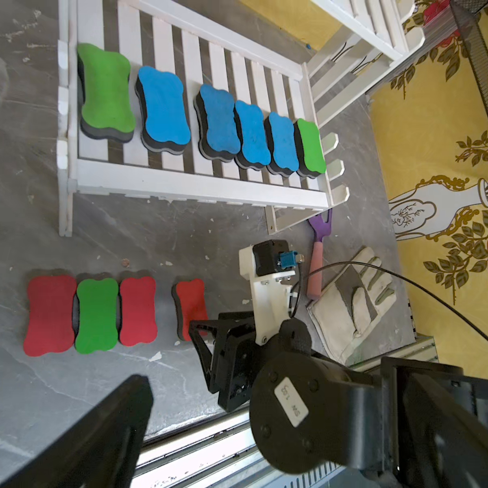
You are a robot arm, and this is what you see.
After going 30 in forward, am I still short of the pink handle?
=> Nope.
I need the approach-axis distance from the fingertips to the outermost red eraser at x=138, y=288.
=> About 7.7 in.
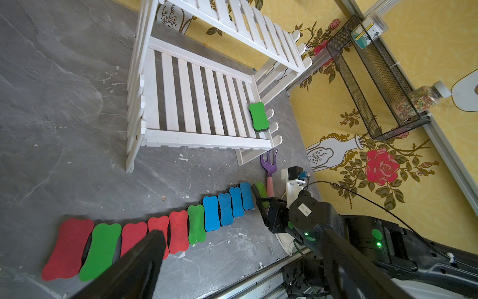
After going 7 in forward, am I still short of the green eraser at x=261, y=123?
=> Yep.
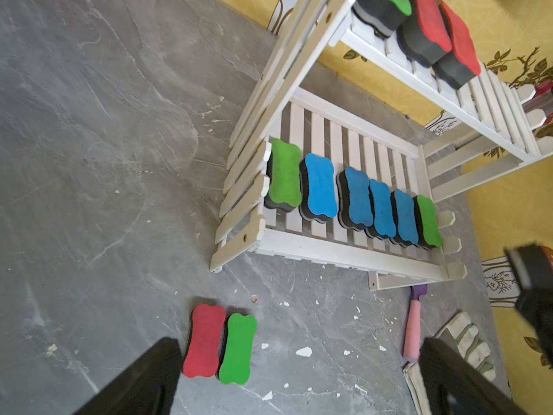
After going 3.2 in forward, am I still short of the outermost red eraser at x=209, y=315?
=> Yep.
